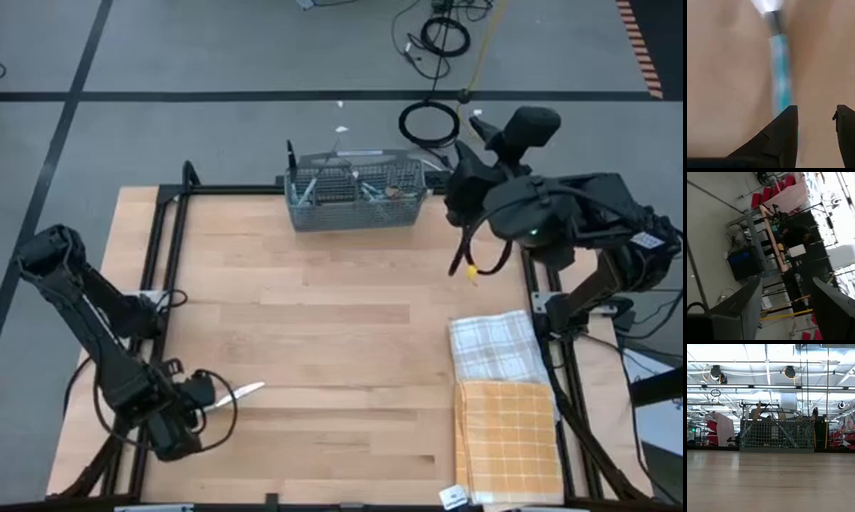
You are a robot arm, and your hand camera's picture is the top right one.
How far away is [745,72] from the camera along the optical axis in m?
0.158

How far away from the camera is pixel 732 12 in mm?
146

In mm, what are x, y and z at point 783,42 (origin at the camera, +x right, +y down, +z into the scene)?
(10, -30, 151)

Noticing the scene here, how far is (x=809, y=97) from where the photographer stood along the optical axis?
0.164 meters

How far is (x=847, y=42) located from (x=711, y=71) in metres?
0.103

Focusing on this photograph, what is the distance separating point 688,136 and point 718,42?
0.258ft

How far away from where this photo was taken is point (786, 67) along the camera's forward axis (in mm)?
157

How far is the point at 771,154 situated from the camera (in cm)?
6.1

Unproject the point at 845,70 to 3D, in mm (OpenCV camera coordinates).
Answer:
(58, -11, 157)

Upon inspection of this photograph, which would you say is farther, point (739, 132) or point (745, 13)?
point (739, 132)

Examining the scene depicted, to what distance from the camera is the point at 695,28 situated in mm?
149

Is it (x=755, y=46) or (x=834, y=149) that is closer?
(x=755, y=46)

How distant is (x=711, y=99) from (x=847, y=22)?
0.117 metres

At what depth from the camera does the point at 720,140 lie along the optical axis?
0.175 meters

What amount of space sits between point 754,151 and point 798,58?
10.3 centimetres

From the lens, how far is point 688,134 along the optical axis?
0.569 feet

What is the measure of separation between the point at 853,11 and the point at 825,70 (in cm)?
4.8

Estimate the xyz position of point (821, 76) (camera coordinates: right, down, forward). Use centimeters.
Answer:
(4.0, -0.6, 15.9)

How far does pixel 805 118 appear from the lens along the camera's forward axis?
169 mm

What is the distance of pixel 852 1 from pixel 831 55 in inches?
1.62

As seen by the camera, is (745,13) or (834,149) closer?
(745,13)
